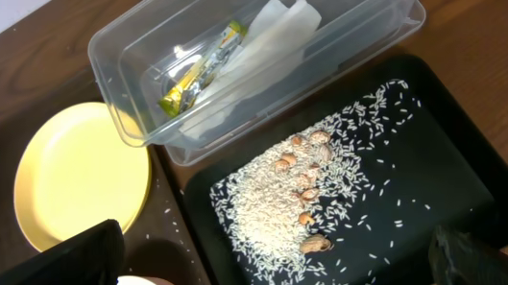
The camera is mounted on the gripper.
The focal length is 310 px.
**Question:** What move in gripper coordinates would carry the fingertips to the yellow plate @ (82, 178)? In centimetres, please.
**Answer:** left by 23.8 centimetres; down by 13.7 centimetres; forward by 25.4 centimetres

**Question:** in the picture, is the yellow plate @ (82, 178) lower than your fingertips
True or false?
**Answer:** false

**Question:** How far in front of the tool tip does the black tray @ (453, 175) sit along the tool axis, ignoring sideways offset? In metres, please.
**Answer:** 0.184 metres

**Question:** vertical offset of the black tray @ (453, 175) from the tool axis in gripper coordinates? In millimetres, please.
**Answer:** down by 87 millimetres

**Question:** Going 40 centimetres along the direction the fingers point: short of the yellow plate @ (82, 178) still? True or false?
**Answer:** false

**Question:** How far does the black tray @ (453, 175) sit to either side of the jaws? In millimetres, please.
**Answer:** right by 172 millimetres

